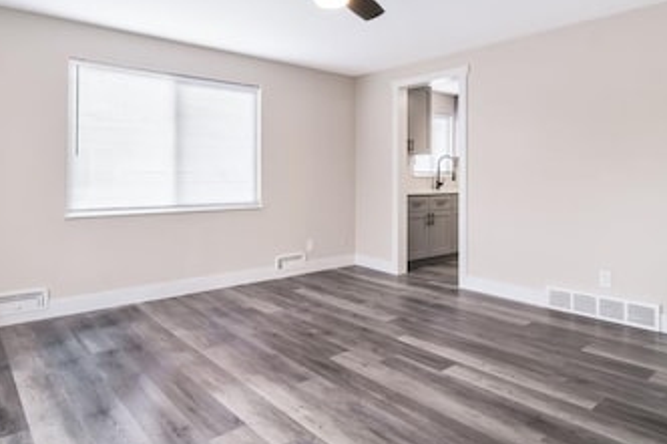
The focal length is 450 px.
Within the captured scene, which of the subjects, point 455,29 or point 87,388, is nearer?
point 87,388

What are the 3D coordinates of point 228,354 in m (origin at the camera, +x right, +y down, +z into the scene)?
(-0.68, 0.82, 3.14)

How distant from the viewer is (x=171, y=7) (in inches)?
131

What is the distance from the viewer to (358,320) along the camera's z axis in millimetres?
3781

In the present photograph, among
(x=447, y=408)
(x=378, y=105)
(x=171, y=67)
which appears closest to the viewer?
(x=447, y=408)

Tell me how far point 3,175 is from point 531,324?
14.1 ft

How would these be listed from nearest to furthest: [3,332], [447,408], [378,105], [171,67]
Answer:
1. [447,408]
2. [3,332]
3. [171,67]
4. [378,105]

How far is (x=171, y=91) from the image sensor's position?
4.36m

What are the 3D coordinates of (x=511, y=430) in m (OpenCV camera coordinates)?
(0.83, 0.93, 2.19)

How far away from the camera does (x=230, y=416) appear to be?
237 cm

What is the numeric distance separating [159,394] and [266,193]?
282 centimetres

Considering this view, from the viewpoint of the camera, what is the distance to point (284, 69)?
5.09 meters

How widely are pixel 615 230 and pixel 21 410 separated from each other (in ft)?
13.4

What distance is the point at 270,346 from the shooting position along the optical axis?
10.7ft

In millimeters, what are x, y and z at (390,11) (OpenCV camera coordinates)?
(462, -1689, 3311)

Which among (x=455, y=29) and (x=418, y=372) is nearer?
(x=418, y=372)

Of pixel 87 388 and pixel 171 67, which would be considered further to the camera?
pixel 171 67

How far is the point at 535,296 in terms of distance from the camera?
4.15 meters

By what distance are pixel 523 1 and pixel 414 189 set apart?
10.7ft

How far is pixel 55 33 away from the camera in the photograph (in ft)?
12.0

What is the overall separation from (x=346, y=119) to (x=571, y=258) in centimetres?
315

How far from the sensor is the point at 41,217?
379 centimetres

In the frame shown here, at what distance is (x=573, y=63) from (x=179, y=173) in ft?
12.5
